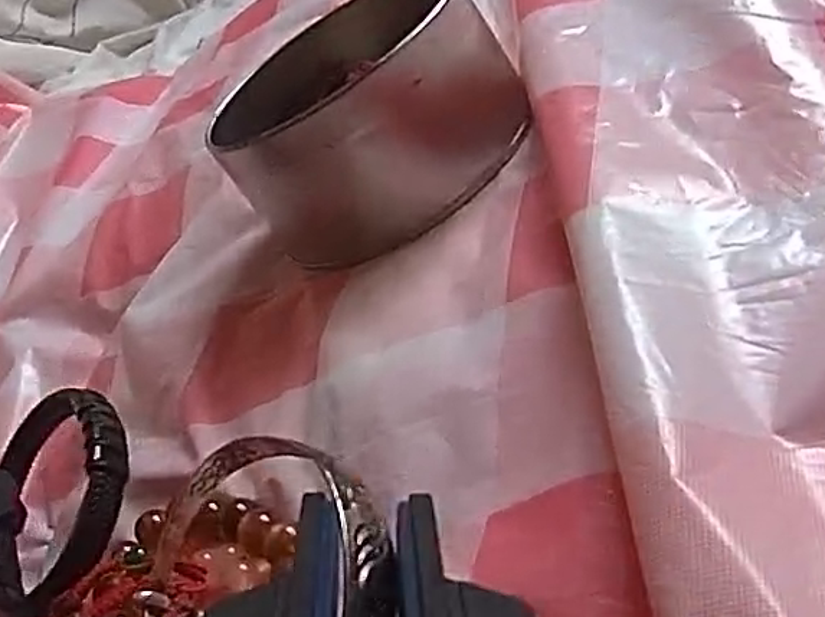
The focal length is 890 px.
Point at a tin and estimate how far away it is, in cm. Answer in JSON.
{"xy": [379, 122], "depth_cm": 25.2}
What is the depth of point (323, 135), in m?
0.256
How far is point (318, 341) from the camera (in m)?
0.251
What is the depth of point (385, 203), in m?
0.264
